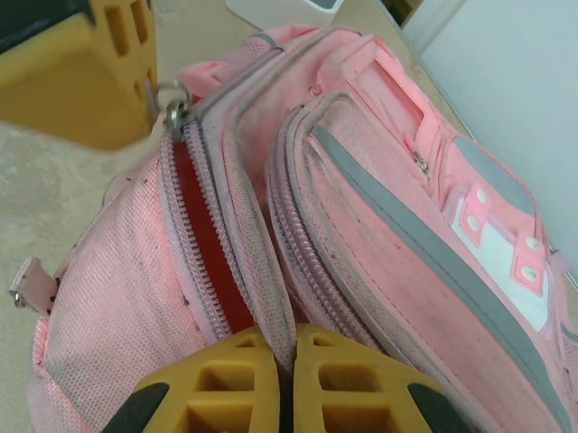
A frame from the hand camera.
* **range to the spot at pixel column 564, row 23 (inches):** 17.2
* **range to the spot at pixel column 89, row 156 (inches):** 10.9
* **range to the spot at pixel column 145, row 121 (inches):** 3.6
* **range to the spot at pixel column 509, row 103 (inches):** 20.1
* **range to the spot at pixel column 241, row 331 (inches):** 3.4
